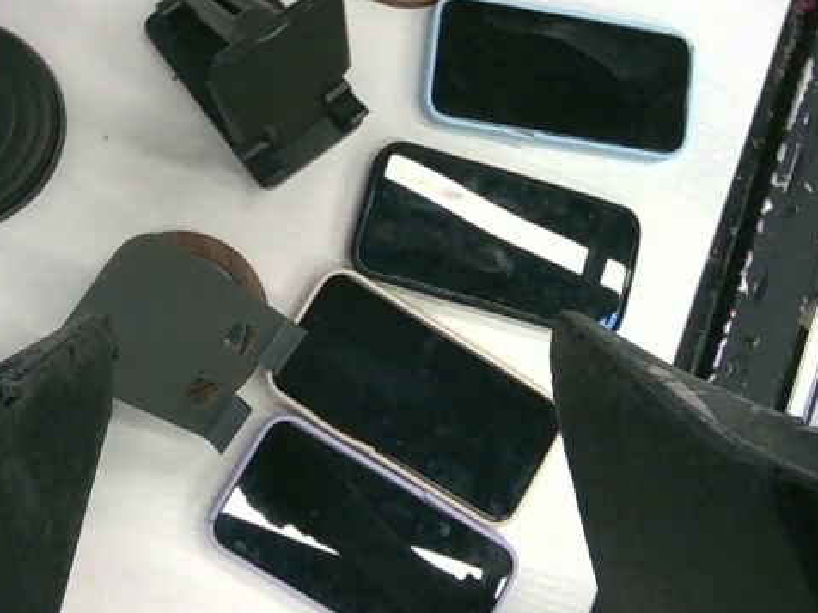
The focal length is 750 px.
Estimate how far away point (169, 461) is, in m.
0.377
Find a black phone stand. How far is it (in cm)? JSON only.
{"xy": [255, 52], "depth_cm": 30.5}
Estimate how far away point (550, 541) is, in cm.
38.9
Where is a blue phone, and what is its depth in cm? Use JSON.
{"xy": [543, 76], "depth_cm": 41.1}
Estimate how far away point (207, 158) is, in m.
0.397
